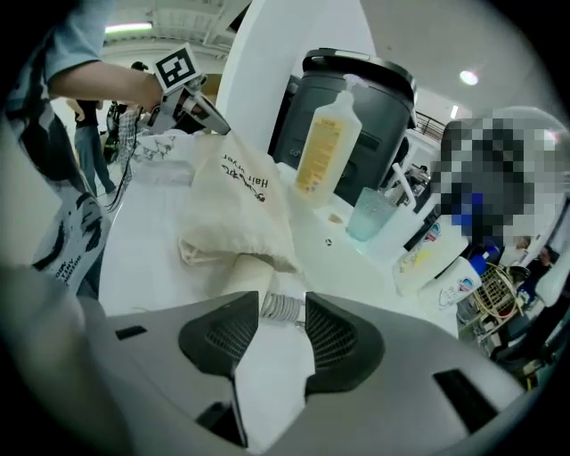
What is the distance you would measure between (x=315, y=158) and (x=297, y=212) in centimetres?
13.4

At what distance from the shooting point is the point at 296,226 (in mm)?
333

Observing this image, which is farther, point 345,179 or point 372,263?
point 345,179

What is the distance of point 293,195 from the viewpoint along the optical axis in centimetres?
34.6

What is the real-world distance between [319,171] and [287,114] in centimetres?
50.4

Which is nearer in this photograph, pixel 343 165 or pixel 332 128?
pixel 332 128

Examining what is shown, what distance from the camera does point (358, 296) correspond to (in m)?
0.24

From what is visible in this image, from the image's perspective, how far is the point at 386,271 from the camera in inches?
8.53

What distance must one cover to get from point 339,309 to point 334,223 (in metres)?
0.25

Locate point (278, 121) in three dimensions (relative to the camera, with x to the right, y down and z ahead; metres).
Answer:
(-0.029, -0.539, 0.584)

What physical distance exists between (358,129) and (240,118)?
463mm

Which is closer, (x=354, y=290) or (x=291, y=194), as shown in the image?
(x=354, y=290)

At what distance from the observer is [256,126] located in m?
0.50

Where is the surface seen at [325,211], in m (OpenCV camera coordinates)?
(0.104, -0.039, 0.327)

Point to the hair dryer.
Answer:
(248, 277)

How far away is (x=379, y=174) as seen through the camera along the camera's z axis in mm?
448

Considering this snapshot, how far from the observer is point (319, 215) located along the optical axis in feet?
1.03

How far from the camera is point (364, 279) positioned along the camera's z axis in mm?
239
